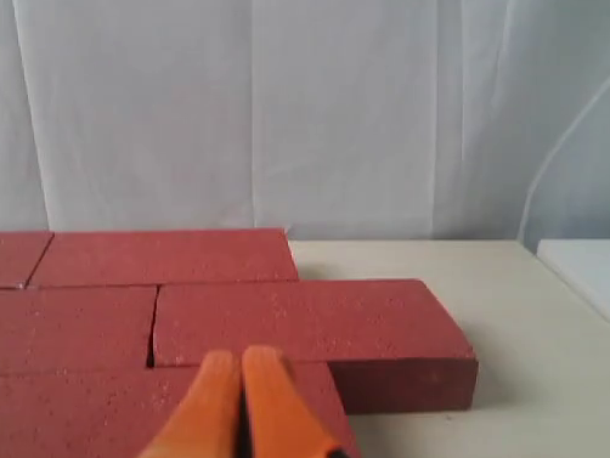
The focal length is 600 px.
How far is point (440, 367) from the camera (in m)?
0.430
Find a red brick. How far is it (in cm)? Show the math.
Pixel: (99, 259)
Endpoints: (42, 260), (289, 254)
Size in pixels = √((289 - 42)² + (260 - 254)²) = 247 px
Physical size ≈ 23.2 cm
Distance from the camera = focal length · physical size / size in pixels = 600 · 23.2 / 247 = 56.4 cm
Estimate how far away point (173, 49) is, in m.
0.651
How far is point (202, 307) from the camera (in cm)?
48.5
